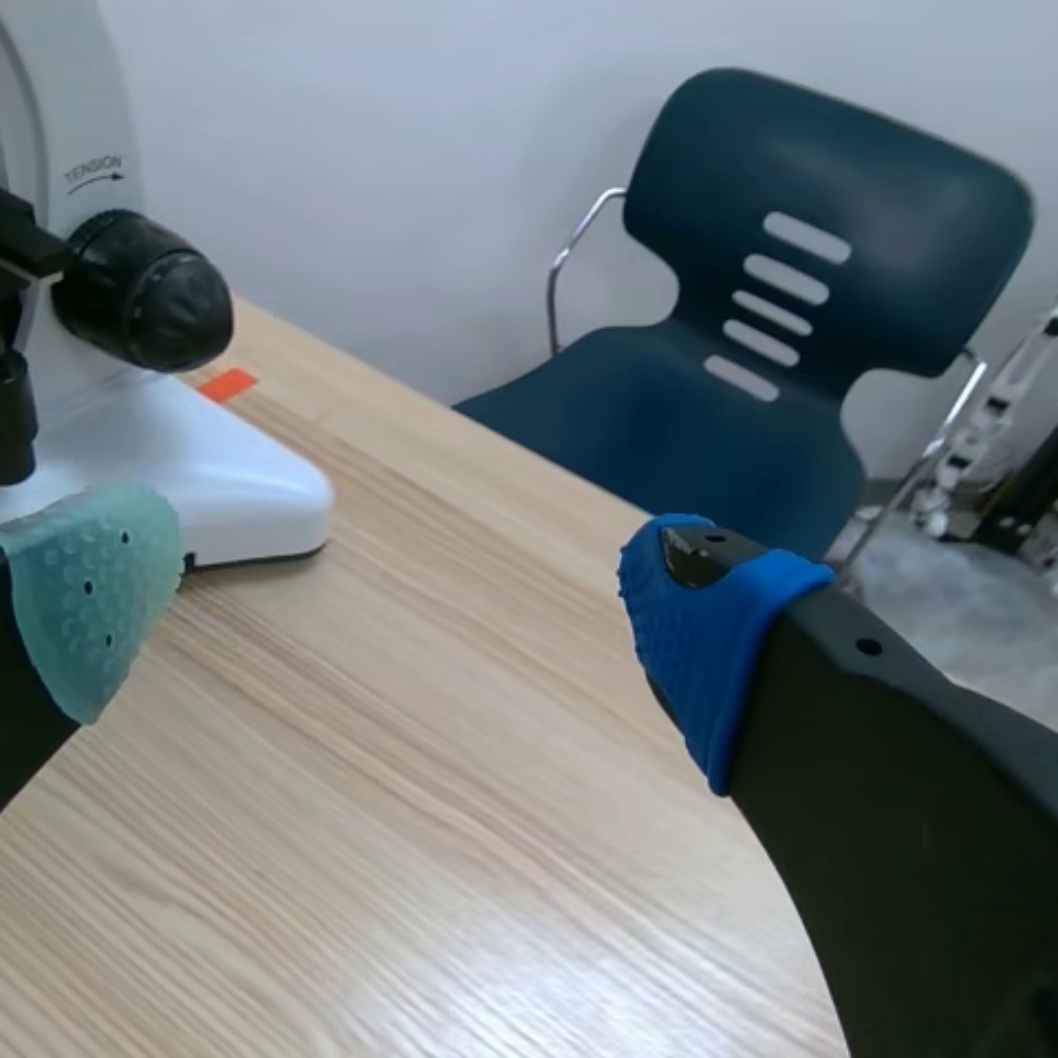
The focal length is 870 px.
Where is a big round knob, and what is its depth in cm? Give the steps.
Position in the image: (137, 296)
Opposite edges: (114, 356), (179, 236)
Span in pixels = √((179 − 114)² + (356 − 236)²) = 136 px
Real span ≈ 5.2 cm
Distance from the camera = focal length × real span / span in pixels = 870 × 5.2 / 136 = 33.3 cm
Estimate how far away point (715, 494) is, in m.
1.048
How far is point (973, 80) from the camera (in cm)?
109.5
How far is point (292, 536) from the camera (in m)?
0.397
